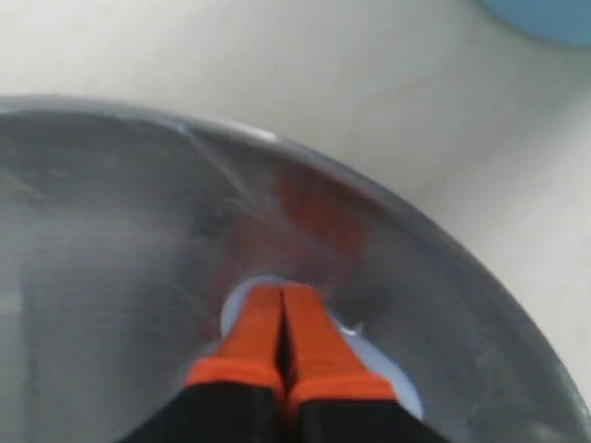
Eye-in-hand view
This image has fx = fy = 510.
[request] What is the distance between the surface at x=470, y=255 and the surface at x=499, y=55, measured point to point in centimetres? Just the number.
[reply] 4.7
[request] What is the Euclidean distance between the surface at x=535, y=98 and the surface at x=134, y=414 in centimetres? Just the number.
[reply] 11.9
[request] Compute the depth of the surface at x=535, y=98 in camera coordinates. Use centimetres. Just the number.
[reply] 12.1
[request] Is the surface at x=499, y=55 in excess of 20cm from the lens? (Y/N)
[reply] N
